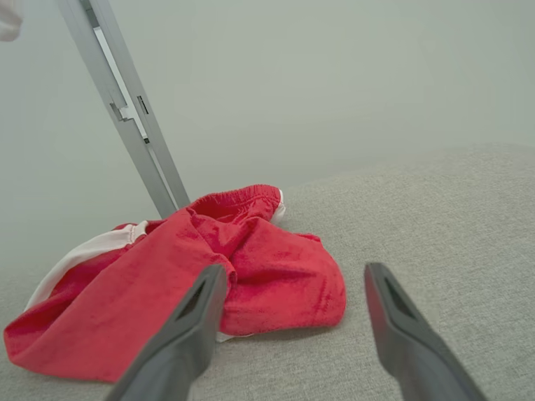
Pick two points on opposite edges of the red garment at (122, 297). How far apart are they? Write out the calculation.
Actual size: about 25.3 cm
Opposite edges: (6, 327), (322, 247)
Size in pixels = sqrt((322 - 6)^2 + (327 - 247)^2) = 326 px
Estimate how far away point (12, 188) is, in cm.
71.5
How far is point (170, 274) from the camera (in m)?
0.241
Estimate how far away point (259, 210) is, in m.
0.319
